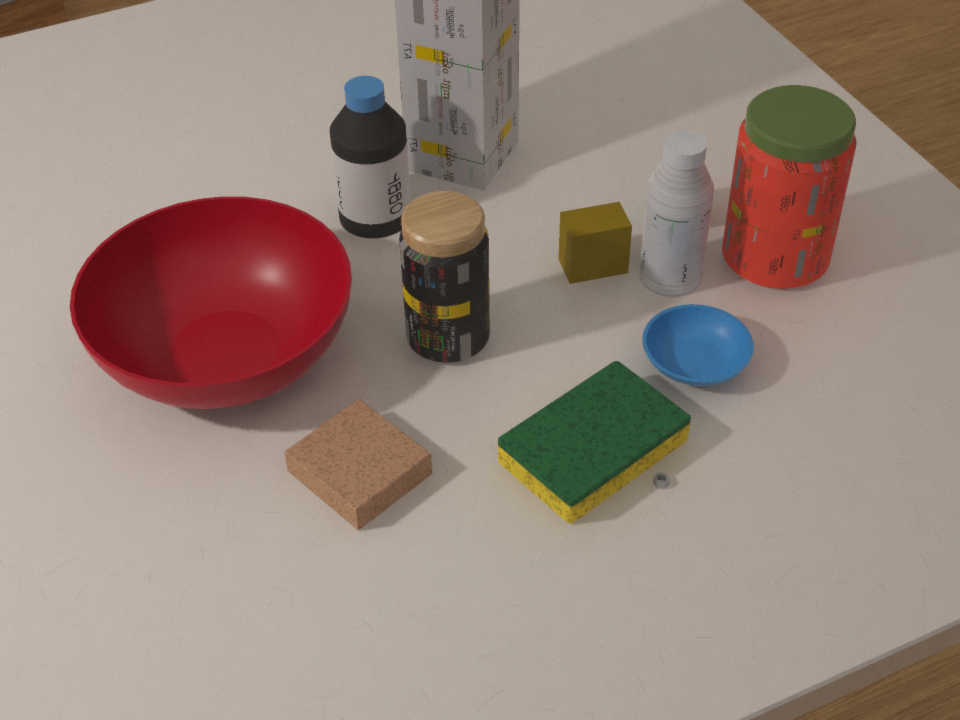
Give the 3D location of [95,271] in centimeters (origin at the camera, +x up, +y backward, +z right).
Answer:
(6.4, -99.8, -27.8)

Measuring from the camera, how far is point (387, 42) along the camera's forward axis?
130.6cm

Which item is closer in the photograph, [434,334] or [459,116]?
[434,334]

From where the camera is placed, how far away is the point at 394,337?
102.7cm

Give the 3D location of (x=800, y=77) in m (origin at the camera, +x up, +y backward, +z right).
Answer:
(0.257, -1.256, 0.292)

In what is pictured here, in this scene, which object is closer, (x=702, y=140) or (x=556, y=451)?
(x=556, y=451)

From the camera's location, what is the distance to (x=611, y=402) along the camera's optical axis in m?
0.945

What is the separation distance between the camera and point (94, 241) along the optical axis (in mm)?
1109

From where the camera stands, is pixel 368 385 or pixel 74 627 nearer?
pixel 74 627

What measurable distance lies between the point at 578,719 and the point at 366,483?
208mm

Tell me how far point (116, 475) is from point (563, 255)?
1.226ft

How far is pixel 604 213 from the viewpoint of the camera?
41.34 inches

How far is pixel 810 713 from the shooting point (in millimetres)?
1741

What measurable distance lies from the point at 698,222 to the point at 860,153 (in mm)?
250

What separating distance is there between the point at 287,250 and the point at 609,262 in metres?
0.246

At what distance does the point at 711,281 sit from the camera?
106.6 centimetres

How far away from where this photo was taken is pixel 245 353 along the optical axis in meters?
1.012
